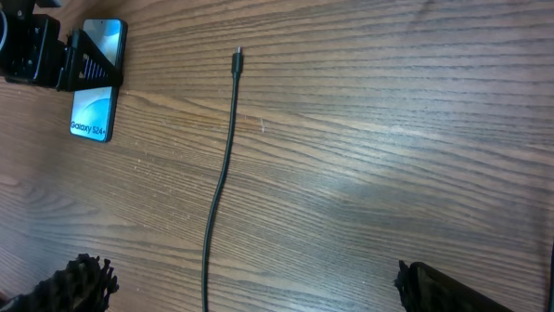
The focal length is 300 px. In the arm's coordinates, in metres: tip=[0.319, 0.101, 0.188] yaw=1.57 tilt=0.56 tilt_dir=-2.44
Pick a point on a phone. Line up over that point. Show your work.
Phone: pixel (94, 101)
Going straight down, the gripper lands at: (341, 200)
Error right in the picture ~ -0.312 m
Error up in the picture ~ 0.113 m
Picture right, in the arm's axes = (cos(yaw), sin(yaw)) = (cos(1.57), sin(1.57)) = (0.001, 1.000)
Picture up, in the arm's axes = (-sin(yaw), cos(yaw)) = (-1.000, 0.001)
Move = error right * picture right + error up * picture up = -0.312 * (0.001, 1.000) + 0.113 * (-1.000, 0.001) = (-0.113, -0.312) m
New position = tip + move = (0.319, 0.101) + (-0.113, -0.312) = (0.206, -0.211) m
Distance to move = sqrt((-0.113)**2 + (-0.312)**2) = 0.332 m
Lined up before moving (within 0.02 m)? 0.332 >= 0.02, so no
